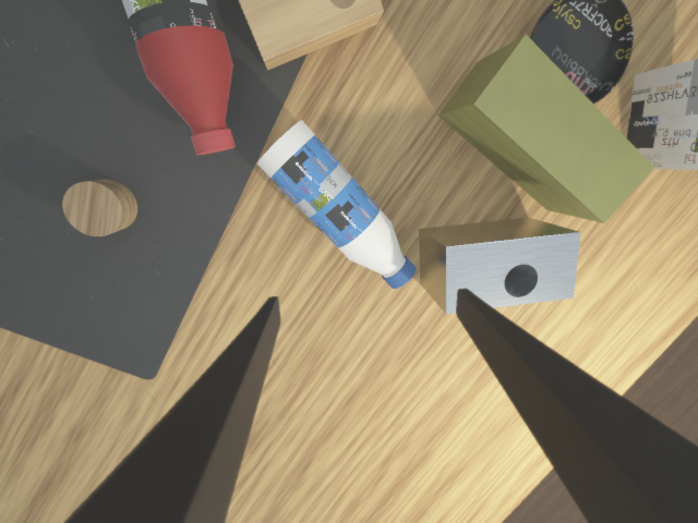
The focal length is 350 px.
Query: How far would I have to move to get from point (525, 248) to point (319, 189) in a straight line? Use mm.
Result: 172 millimeters.
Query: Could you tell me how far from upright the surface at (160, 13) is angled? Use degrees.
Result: 90°.
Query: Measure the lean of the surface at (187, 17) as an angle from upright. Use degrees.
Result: 63°.
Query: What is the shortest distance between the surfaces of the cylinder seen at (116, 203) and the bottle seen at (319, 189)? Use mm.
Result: 115 millimeters.
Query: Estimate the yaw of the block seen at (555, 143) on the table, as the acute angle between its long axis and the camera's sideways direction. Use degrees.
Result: 36°.
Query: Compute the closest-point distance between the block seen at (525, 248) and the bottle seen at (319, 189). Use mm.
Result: 12 millimeters.
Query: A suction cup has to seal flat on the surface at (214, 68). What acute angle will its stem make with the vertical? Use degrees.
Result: 52°.
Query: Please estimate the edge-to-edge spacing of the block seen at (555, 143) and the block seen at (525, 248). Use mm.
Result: 16 millimeters.
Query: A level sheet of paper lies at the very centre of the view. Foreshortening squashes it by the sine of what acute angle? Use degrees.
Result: 72°.
